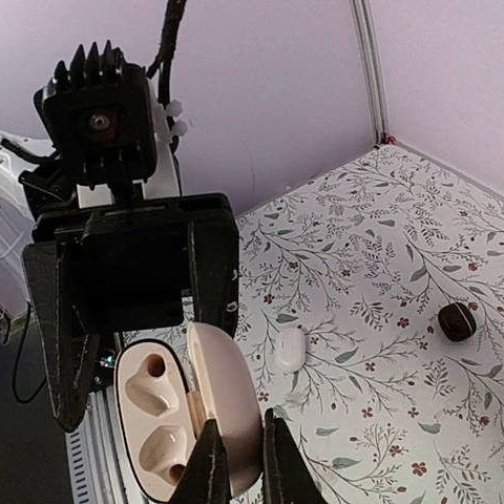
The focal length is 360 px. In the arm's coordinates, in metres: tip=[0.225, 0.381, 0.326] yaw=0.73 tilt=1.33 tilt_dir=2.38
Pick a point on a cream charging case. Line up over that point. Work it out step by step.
Cream charging case: pixel (163, 412)
Where the gripper would land: (245, 433)
Offset right in the picture ≈ -0.023 m
Offset up in the picture ≈ 0.007 m
Picture right, in the arm's axes = (cos(yaw), sin(yaw)) = (cos(0.73), sin(0.73)) = (0.745, 0.667)
Picture up, in the arm's axes = (-sin(yaw), cos(yaw)) = (-0.667, 0.745)
Move = offset right × picture right + offset up × picture up = -0.023 × (0.745, 0.667) + 0.007 × (-0.667, 0.745) = (-0.022, -0.010) m
Goal = tip + move = (0.225, 0.381) + (-0.022, -0.010) = (0.203, 0.371) m
Distance to move = √((-0.022)² + (-0.010)²) = 0.024 m
Lined up already (within 0.02 m)? 0.024 ≥ 0.02, so no
